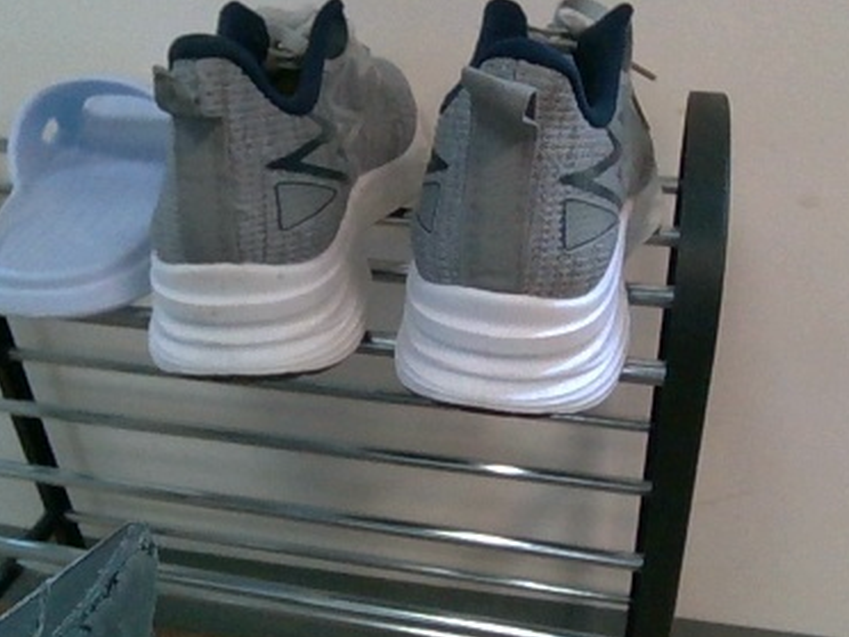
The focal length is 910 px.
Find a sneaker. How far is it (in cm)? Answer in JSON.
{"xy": [300, 147], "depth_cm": 32.7}
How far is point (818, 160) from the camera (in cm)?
52.5
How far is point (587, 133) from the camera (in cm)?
29.4
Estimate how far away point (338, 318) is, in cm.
35.5
